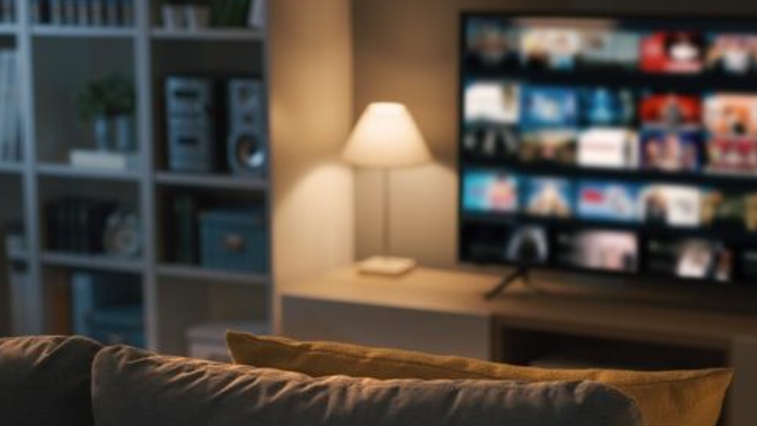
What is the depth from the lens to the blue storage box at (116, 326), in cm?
508.2
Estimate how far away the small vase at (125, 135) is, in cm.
501.6
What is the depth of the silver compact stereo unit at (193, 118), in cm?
477.0
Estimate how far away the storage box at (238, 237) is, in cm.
477.7
